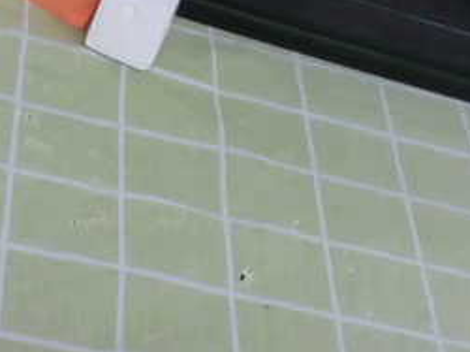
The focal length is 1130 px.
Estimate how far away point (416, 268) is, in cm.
51.4
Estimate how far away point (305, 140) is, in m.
0.546
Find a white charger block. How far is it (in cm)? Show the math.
Location: (138, 6)
Endpoints: (98, 4), (166, 32)
Size in the image = √((166 - 98)² + (32 - 4)²) = 74 px
Physical size ≈ 3.4 cm
Distance from the camera = focal length · physical size / size in the image = 1130 · 3.4 / 74 = 51.9 cm
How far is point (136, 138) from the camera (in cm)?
50.6
